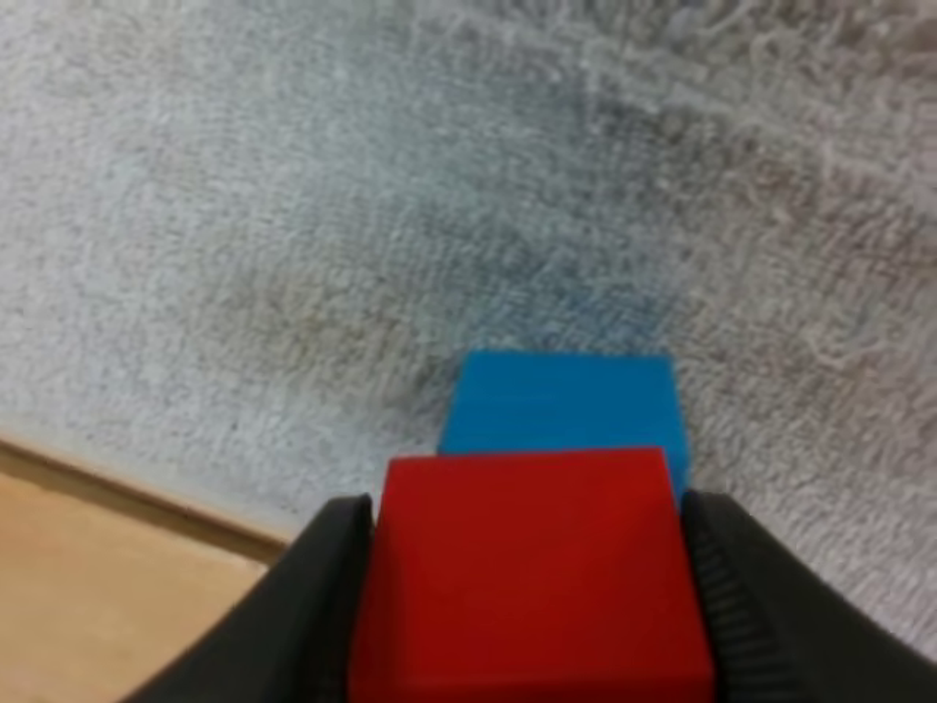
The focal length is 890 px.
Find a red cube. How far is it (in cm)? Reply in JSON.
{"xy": [529, 574], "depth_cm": 11.6}
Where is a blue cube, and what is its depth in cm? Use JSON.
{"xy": [521, 402], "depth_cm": 15.7}
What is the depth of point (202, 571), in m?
0.209
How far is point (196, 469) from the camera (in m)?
0.196
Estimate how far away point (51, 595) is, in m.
0.215
